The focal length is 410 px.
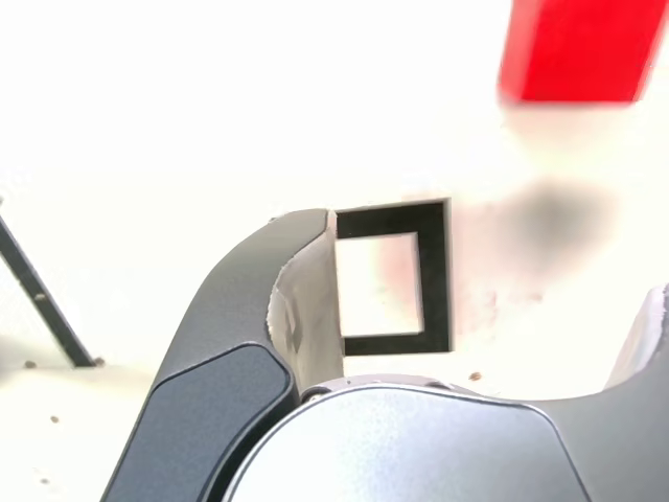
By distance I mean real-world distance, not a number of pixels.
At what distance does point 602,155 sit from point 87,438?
447mm

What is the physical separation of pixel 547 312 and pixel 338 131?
6.28 inches

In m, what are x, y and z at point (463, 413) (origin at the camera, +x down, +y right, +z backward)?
(0.022, 0.018, -0.056)

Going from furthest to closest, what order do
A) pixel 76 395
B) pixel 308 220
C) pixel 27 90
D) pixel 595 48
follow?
pixel 76 395
pixel 27 90
pixel 595 48
pixel 308 220

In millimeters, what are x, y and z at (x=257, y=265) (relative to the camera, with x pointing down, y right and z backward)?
(3, -16, -91)

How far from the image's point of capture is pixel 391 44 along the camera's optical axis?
179 millimetres

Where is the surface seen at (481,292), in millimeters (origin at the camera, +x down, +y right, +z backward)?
(24, 87, -236)

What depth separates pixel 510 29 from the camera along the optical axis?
0.545 ft

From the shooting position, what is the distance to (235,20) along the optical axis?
0.598ft

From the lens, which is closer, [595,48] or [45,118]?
[595,48]

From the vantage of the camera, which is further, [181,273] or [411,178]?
[181,273]

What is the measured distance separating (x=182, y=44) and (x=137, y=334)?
0.198m

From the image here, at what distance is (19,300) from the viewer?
289 mm

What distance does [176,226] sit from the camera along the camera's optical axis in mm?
241

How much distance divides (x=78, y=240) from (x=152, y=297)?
57mm

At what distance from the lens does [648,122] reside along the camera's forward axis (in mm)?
181

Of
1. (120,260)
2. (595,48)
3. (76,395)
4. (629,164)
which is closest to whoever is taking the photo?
(595,48)

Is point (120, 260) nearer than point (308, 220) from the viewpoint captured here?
No

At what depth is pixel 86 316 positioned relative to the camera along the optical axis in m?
0.288

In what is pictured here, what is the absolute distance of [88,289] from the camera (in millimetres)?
275

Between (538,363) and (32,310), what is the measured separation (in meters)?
0.350

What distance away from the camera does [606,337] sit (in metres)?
0.241

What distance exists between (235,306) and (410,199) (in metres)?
0.150
